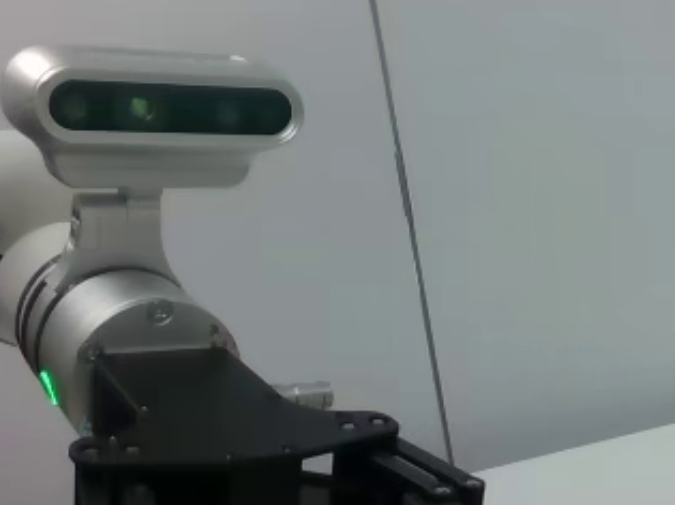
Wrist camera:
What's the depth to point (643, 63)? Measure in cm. Approx. 92.8 centimetres.
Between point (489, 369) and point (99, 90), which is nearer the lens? Point (99, 90).
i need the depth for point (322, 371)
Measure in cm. Approx. 93.7 centimetres.
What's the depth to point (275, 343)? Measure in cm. Approx. 93.4 centimetres.
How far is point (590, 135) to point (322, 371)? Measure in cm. Approx. 25.9 centimetres.
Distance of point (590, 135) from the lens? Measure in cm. Approx. 93.2 centimetres.
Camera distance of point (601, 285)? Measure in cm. Approx. 94.4 centimetres.
